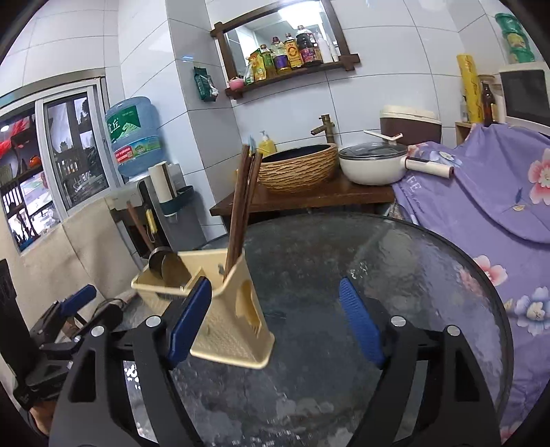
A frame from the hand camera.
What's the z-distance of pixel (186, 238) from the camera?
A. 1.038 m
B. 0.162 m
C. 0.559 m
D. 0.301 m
A. 1.038 m
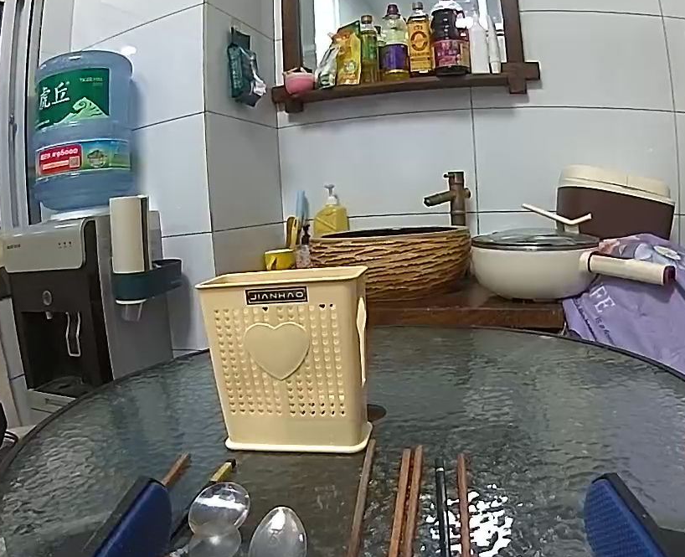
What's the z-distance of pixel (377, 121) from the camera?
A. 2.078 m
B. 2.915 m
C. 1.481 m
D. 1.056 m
C. 1.481 m
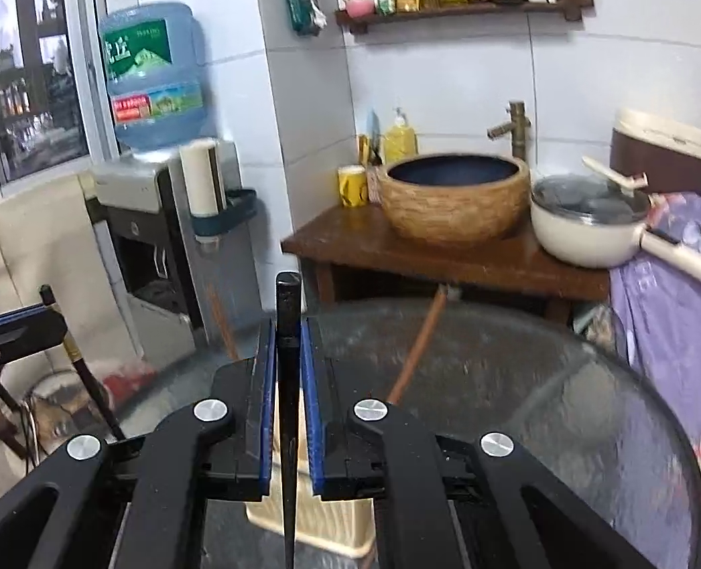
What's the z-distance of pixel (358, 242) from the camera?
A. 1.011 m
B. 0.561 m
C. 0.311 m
A. 1.011 m
